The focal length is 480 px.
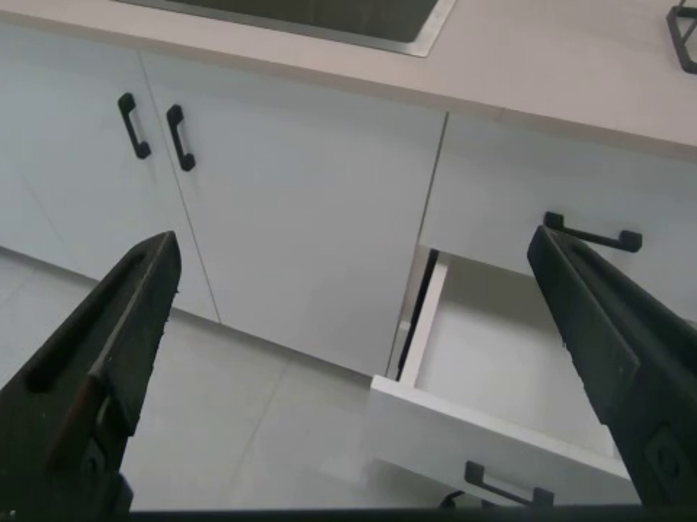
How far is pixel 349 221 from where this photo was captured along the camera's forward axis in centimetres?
64.9

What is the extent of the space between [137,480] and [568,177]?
0.927 m

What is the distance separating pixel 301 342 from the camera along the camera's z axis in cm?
94.5

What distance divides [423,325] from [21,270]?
1.091m

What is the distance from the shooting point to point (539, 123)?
457 mm

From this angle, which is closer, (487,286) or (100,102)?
(100,102)

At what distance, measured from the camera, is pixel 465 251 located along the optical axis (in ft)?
2.027

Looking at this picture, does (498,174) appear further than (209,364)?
No

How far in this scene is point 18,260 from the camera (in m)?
1.190

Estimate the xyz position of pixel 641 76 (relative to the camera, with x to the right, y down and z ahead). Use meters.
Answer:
(0.321, -0.204, 0.541)

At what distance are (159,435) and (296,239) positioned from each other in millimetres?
561

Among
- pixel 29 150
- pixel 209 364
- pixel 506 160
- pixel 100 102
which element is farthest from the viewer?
pixel 209 364

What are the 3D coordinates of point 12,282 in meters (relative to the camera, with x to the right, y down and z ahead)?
(-0.858, 0.053, 1.150)

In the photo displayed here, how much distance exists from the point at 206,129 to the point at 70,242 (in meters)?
0.568

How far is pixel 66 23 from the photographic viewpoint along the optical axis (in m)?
0.548

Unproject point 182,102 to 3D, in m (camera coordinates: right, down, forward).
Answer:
(-0.213, -0.203, 0.594)

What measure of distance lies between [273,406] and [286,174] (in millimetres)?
582

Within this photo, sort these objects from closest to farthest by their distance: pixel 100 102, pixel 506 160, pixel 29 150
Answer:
pixel 506 160 → pixel 100 102 → pixel 29 150

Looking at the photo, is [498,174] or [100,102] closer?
[498,174]

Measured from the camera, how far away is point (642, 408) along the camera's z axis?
0.090m

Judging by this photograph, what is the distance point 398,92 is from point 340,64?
74 millimetres

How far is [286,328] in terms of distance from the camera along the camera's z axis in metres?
0.923

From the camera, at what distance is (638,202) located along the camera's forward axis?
0.489 metres
